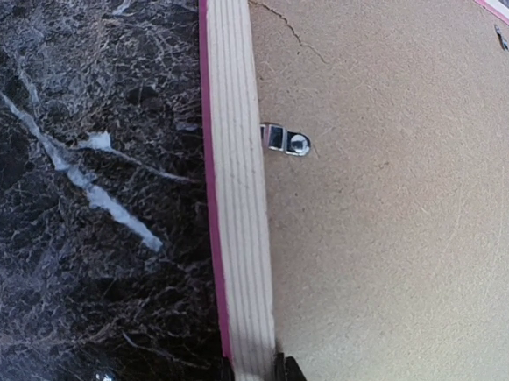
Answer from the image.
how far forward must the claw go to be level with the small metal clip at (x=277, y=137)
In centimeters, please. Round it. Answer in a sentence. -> The gripper's remaining advance to be level with the small metal clip at (x=277, y=137) is 4 centimeters.
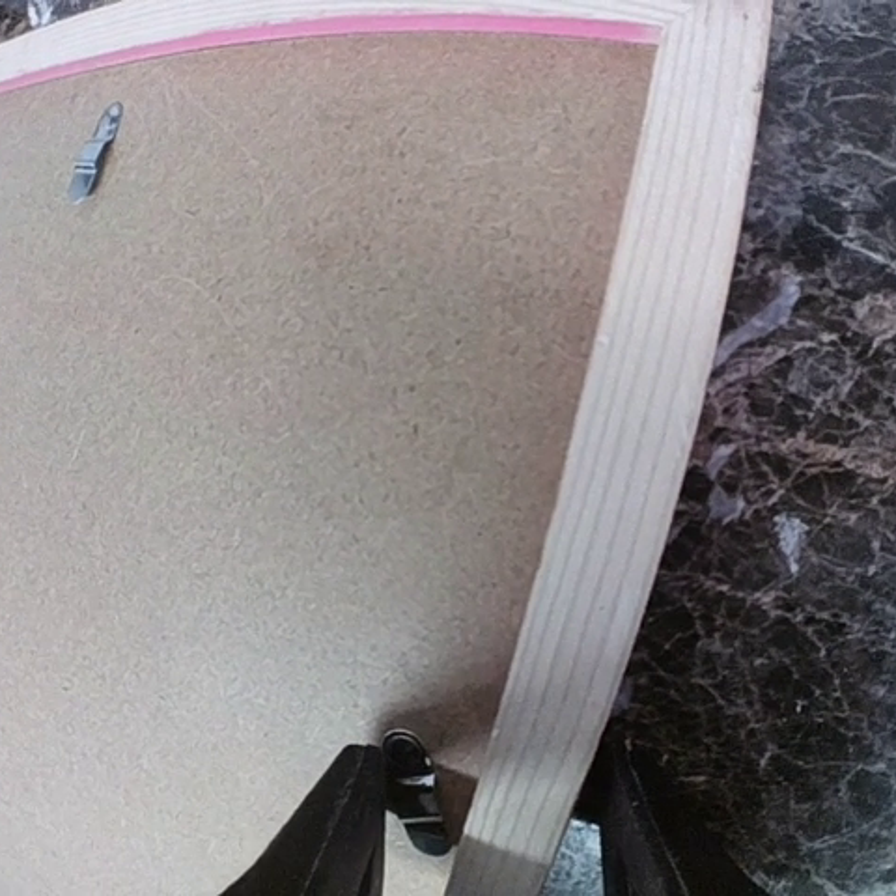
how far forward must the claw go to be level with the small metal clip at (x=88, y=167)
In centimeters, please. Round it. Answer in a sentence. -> The gripper's remaining advance to be level with the small metal clip at (x=88, y=167) is 7 centimeters.
